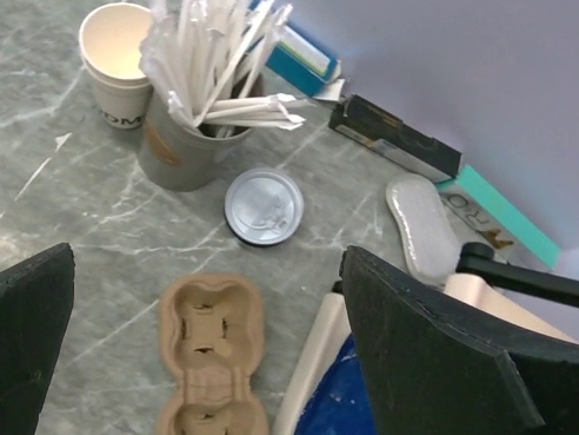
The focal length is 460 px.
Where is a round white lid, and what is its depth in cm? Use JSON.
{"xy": [264, 205], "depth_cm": 55.8}
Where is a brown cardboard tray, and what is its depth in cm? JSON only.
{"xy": [213, 386], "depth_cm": 44.3}
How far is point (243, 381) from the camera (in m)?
0.452
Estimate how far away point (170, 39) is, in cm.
37.4
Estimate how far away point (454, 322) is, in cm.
8.3
